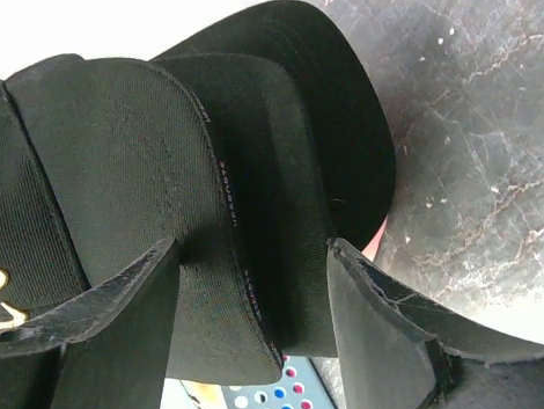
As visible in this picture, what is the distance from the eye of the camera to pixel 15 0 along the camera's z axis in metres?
0.539

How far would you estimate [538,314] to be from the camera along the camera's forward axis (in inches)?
6.96

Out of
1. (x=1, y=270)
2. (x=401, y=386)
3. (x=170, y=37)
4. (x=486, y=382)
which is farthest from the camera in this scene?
(x=170, y=37)

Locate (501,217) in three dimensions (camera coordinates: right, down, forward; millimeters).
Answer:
(94, 5, 188)

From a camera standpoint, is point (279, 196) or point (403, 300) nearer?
point (403, 300)

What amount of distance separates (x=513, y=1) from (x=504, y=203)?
0.077 meters

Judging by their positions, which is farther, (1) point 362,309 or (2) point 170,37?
(2) point 170,37

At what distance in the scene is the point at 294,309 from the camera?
0.165 metres

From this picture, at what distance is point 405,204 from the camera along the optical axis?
0.244m

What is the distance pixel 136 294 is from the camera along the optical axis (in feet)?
0.315

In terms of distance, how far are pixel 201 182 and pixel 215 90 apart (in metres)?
0.037

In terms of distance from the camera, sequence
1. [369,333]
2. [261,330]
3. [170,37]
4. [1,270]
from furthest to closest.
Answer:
1. [170,37]
2. [1,270]
3. [261,330]
4. [369,333]

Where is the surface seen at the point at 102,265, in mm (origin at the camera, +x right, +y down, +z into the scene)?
(-66, 24, 173)

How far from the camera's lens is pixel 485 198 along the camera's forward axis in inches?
7.64

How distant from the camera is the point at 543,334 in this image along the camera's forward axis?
6.94 inches

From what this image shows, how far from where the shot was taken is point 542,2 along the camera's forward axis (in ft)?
0.530

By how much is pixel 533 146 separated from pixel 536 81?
0.078ft

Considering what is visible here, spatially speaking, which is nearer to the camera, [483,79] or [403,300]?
[403,300]

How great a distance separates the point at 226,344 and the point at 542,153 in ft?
0.444

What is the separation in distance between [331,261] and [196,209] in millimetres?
50

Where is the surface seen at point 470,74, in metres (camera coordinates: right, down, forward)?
(0.084, -0.055, 0.194)

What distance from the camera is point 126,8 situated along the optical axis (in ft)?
1.916

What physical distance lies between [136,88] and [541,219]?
158 mm
